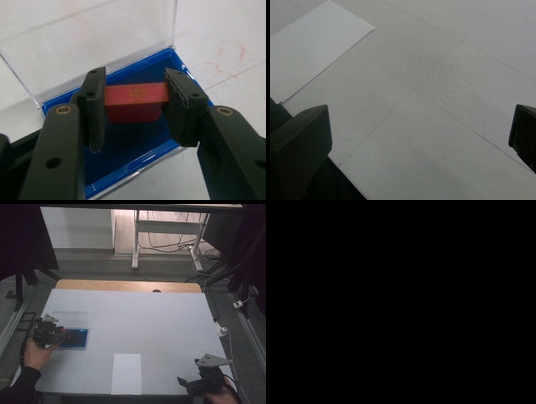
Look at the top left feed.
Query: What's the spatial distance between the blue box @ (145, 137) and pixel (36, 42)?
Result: roughly 15.0cm
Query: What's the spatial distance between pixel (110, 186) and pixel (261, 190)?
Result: roughly 10.5cm
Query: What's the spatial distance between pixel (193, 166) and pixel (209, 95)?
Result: roughly 7.1cm
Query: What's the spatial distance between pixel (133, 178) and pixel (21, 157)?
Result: roughly 10.2cm
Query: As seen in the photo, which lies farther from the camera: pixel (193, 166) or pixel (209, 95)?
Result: pixel (209, 95)
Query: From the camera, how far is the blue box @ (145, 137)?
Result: roughly 14.7cm
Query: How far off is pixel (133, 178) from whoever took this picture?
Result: roughly 14.8cm
